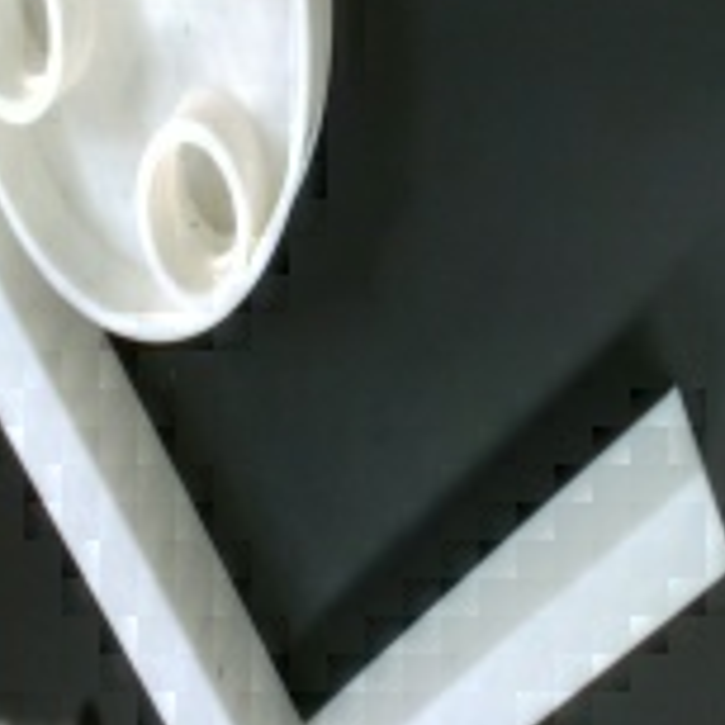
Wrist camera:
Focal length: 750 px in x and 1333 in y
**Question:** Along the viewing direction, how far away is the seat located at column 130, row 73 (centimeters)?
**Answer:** Close to 22.3 centimeters.

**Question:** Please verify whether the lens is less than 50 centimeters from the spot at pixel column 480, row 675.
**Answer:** yes

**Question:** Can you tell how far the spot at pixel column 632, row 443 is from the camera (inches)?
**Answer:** Roughly 9.2 inches from the viewpoint.

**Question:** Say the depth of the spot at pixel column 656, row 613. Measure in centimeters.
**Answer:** Maybe 21.8 centimeters.

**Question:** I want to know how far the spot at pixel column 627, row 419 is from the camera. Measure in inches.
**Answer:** The camera is 9.3 inches from the spot at pixel column 627, row 419.

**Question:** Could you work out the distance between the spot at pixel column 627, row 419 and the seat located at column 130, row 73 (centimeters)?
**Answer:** Roughly 16.4 centimeters in a straight line.

